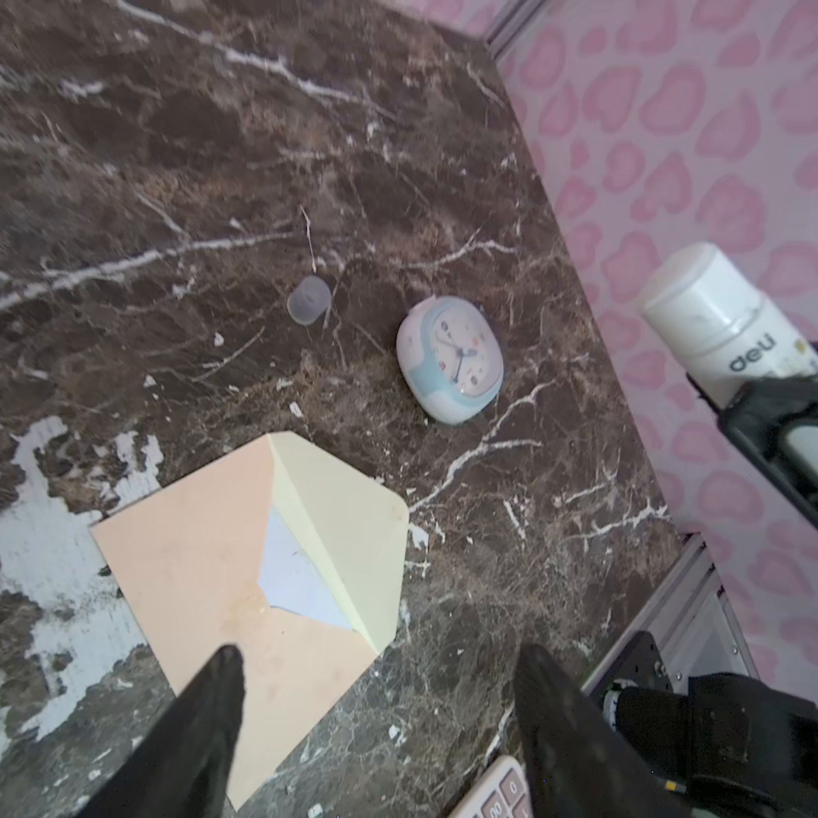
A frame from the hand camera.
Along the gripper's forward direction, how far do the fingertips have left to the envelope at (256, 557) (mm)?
Looking down the gripper's axis, the fingertips are behind the envelope at (256, 557) by 154 mm.
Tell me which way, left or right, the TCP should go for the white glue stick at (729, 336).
Measured against the claw, the white glue stick at (729, 336) lies right.
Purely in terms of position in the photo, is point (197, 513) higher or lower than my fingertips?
Point (197, 513) is higher in the photo.
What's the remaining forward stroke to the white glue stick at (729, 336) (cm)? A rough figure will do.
Projected onto the approach axis, the distance from the fingertips to the white glue stick at (729, 336) comes to 5 cm.
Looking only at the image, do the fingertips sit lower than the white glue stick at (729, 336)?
Yes.
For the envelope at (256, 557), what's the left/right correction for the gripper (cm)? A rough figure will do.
The arm's lateral step to align the jaws with the envelope at (256, 557) is 7 cm left.
